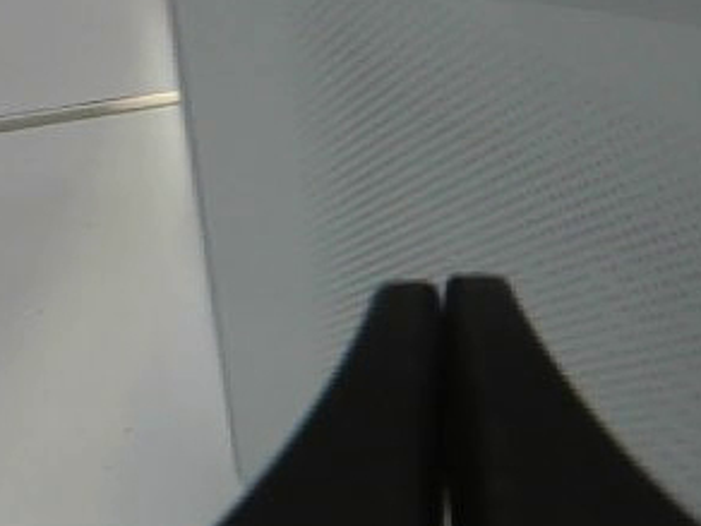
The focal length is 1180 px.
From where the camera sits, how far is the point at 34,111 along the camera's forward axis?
0.57 metres

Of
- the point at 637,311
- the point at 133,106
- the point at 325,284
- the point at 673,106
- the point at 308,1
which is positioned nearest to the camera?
the point at 673,106

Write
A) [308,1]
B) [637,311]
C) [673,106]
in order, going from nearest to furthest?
[673,106] → [637,311] → [308,1]

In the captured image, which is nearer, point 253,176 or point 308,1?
point 308,1

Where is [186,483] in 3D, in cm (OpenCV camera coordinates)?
(-5.1, 6.8, 38.9)

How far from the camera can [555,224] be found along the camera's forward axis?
7.51 inches

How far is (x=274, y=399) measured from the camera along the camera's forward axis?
0.32 meters

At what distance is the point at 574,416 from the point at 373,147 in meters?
0.14

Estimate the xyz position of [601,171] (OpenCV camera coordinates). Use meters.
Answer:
(0.038, -0.014, 0.176)

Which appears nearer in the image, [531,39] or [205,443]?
[531,39]

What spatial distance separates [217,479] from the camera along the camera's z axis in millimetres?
389

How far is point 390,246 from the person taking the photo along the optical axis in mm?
237

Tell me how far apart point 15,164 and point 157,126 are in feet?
0.21

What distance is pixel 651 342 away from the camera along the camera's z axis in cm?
18.4

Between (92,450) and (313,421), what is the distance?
0.32 metres

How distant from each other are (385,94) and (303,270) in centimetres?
6.8

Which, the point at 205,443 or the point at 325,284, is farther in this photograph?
the point at 205,443

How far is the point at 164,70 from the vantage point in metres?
0.59

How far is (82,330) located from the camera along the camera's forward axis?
449mm

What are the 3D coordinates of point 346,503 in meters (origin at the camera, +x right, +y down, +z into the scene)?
(0.000, 0.016, 0.082)

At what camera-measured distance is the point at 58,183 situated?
52.1cm

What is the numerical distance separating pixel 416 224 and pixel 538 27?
0.06 meters

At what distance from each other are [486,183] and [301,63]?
5.3 cm
